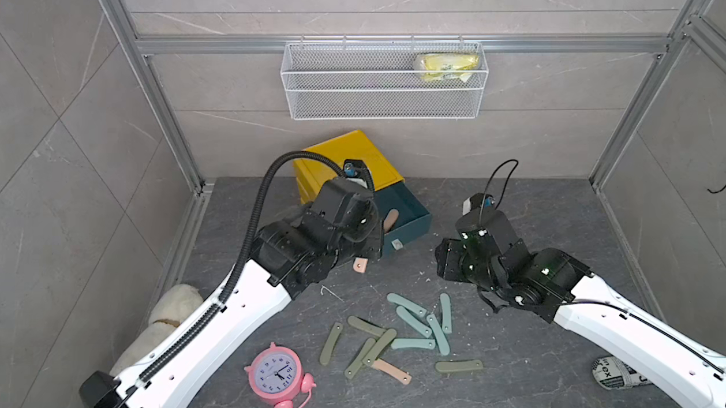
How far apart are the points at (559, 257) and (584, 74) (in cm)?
67.5
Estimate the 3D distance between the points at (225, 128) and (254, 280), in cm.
77.9
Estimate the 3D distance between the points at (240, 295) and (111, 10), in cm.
76.1
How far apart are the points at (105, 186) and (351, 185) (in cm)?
63.5
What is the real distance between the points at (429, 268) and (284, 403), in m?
0.450
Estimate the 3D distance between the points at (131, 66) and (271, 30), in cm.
33.3
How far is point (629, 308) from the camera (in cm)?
47.9
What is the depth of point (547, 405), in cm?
84.1
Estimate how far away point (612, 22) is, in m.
0.912
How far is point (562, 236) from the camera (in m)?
1.108
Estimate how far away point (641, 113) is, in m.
1.061
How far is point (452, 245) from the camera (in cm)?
67.1
